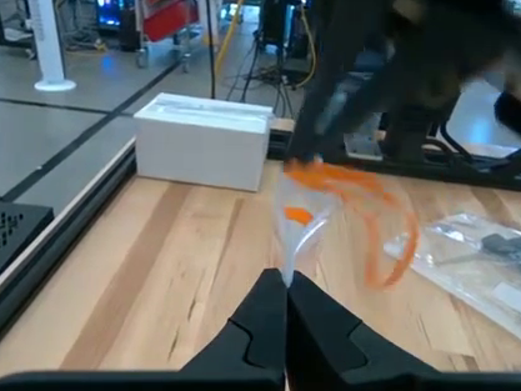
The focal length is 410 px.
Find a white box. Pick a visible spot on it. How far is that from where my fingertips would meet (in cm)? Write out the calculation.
Where the fingertips would meet: pixel (284, 292), depth ~ 11.0 cm
White box: pixel (203, 135), depth ~ 47.9 cm
Ahead = object depth - fingertip depth = 47.9 - 11.0 = 36.9 cm
Right of the fingertips ~ -6.2 cm
Down from the fingertips ~ -12.0 cm
Straight-line distance = sqrt(ahead**2 + right**2 + down**2) = sqrt(36.9**2 + (-6.2)**2 + (-12.0)**2) = 39.3 cm
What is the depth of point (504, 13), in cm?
14.2
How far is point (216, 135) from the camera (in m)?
0.477
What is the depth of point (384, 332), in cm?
33.3
